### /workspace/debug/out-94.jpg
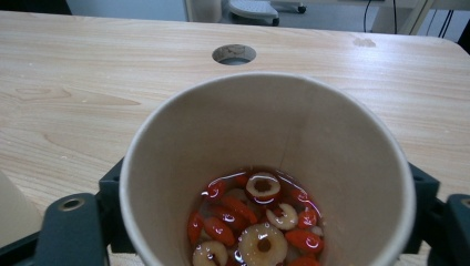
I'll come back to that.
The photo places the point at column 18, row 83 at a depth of 242 mm.
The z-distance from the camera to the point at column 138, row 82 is 237 mm.
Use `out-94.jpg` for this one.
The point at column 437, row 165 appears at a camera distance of 159 mm.
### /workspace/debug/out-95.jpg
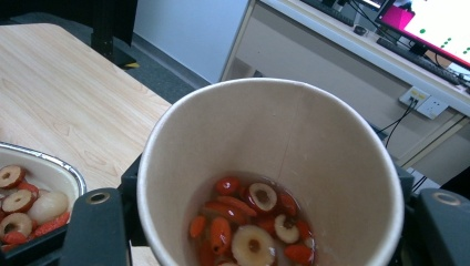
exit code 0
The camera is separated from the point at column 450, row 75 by 1211 mm.
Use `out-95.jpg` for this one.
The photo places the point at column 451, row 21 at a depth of 1203 mm.
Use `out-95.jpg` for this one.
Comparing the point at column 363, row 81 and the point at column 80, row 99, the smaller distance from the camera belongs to the point at column 80, row 99.
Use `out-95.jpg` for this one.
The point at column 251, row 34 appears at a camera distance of 1400 mm.
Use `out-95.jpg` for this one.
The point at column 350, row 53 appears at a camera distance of 1188 mm.
